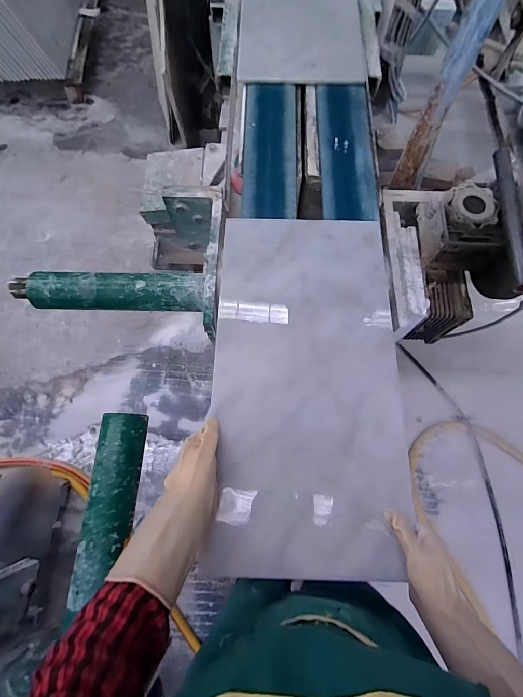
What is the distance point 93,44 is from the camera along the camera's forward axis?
71.40 inches

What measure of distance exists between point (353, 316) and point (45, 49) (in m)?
1.850

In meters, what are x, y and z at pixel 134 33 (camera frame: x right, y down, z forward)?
(-0.717, -1.781, 1.895)

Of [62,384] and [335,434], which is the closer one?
[335,434]

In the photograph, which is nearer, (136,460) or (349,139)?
(136,460)

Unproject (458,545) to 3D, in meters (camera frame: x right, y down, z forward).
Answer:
(0.692, 0.690, 1.176)

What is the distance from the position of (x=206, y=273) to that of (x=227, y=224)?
0.105 m

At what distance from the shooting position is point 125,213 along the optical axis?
158.7 cm

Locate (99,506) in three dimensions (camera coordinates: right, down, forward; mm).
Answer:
(-285, 278, 590)

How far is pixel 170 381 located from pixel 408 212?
1.002 m

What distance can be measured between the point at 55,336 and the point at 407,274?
1.338 meters

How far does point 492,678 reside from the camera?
33.3 centimetres

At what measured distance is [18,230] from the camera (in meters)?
1.512

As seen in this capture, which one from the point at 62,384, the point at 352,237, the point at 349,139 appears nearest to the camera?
the point at 352,237

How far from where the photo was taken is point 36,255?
1452 mm

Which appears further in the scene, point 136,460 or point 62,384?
point 62,384

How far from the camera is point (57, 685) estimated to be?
0.273 meters

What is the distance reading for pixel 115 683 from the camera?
0.941ft

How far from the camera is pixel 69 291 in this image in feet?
2.456

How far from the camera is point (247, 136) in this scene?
2.449 ft

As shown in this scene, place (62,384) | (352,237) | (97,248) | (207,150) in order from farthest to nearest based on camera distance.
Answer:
(97,248) > (62,384) > (207,150) > (352,237)

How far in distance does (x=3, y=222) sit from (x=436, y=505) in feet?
7.068

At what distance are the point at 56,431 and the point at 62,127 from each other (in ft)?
4.863
